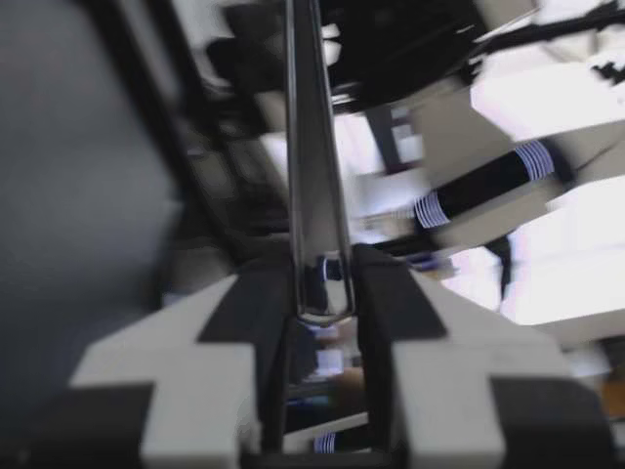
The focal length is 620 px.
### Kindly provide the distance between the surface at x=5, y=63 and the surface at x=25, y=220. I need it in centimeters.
11.6 centimeters

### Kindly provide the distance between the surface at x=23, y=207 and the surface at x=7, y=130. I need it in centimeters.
5.6 centimeters

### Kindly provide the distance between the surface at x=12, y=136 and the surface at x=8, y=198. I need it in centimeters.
4.9 centimeters

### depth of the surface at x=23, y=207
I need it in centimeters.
44.4 centimeters

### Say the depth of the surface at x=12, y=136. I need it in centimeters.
44.6 centimeters

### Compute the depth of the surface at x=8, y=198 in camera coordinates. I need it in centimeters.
42.9 centimeters

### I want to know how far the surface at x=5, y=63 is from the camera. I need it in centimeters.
45.3 centimeters

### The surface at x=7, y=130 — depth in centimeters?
44.2 centimeters

